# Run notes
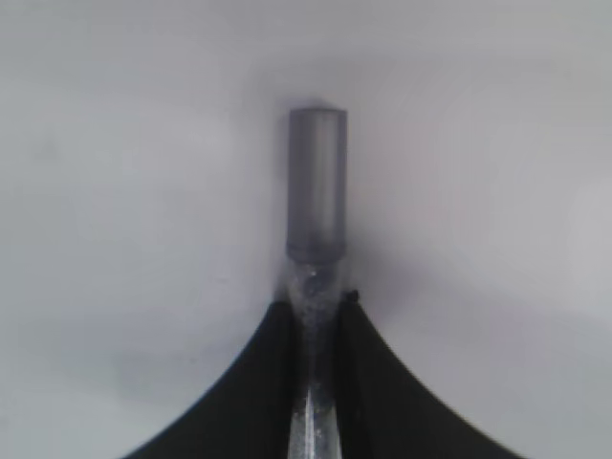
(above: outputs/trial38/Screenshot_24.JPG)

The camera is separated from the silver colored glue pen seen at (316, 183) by 4.0 inches.
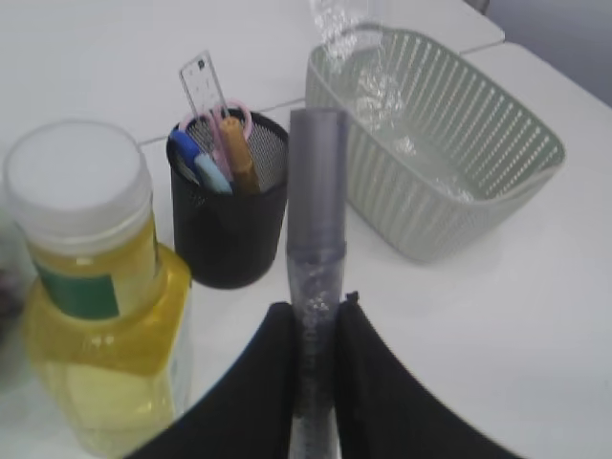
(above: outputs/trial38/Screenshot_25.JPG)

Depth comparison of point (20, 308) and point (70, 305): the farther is point (20, 308).
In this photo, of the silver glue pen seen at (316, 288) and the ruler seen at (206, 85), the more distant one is the ruler.
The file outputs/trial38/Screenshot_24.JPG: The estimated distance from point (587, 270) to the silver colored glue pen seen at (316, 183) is 2.7 inches.
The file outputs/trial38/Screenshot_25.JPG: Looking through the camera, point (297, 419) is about 4.4 inches away.
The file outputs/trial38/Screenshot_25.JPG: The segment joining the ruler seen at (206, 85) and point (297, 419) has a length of 8.6 inches.
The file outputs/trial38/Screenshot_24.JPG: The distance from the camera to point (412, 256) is 4.5 inches.
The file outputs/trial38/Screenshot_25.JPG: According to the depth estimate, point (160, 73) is 19.7 inches from the camera.
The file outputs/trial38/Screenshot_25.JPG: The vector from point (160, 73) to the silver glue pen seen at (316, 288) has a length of 18.1 inches.
